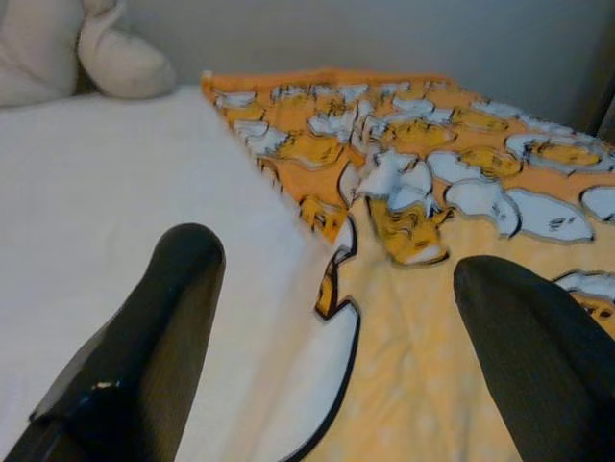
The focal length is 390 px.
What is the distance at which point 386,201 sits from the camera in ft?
1.391

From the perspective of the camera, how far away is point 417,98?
974 millimetres

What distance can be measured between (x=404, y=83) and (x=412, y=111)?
0.259m

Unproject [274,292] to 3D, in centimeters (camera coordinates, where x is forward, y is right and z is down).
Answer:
(39.1, -3.5, 5.8)

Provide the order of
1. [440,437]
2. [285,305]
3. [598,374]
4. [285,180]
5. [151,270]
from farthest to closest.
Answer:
[285,180], [285,305], [440,437], [151,270], [598,374]

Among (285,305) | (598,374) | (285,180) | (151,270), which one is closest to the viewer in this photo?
(598,374)

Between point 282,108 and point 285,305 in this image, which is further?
point 282,108

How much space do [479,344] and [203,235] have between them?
7.2cm

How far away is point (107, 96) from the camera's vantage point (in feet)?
3.075

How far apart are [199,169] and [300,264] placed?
0.293 m

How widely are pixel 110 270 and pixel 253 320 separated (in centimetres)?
17.8

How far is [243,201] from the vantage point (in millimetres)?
546

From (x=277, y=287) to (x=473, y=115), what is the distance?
0.694 meters

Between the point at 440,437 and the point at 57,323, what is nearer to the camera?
the point at 440,437

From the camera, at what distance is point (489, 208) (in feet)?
1.706

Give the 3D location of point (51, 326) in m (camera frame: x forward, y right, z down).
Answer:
(0.355, -0.234, 0.084)

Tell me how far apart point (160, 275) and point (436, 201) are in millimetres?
499

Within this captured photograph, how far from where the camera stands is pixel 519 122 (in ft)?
2.748

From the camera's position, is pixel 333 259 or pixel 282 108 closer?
pixel 333 259

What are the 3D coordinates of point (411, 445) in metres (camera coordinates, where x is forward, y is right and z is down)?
(0.226, 0.059, 0.122)

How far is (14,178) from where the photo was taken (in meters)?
0.591

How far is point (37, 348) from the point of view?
0.333 metres

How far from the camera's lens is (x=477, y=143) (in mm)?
727
